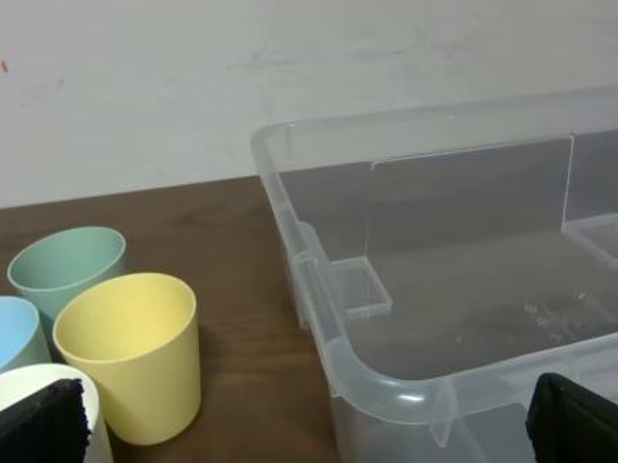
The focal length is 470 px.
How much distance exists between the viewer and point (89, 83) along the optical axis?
52.7cm

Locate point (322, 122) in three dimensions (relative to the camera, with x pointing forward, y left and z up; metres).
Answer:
(0.373, -0.010, 0.087)

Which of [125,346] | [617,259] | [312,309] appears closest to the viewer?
[312,309]

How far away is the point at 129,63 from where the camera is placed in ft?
1.721

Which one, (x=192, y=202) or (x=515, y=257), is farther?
(x=192, y=202)

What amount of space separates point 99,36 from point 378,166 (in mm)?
349

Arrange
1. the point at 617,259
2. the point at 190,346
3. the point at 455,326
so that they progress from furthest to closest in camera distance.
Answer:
1. the point at 617,259
2. the point at 455,326
3. the point at 190,346

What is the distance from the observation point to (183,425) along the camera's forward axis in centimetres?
28.0

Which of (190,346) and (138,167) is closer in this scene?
(190,346)

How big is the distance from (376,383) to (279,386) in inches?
7.02

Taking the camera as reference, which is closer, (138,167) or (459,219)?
(459,219)

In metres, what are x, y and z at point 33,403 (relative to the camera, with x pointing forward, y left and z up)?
(0.078, 0.048, -0.030)

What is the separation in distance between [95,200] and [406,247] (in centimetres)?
38.8

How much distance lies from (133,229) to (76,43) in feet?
0.707

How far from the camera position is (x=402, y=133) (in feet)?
1.288

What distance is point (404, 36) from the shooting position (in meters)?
0.562

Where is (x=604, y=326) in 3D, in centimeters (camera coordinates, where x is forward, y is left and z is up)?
(34.7, -21.9, -7.1)

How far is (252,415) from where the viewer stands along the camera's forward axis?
0.293 metres

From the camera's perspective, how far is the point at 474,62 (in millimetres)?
592

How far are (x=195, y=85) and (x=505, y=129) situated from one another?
0.346 meters

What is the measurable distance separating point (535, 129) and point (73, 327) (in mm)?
406

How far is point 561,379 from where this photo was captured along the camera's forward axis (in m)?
0.088

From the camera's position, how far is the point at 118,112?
54.8 cm
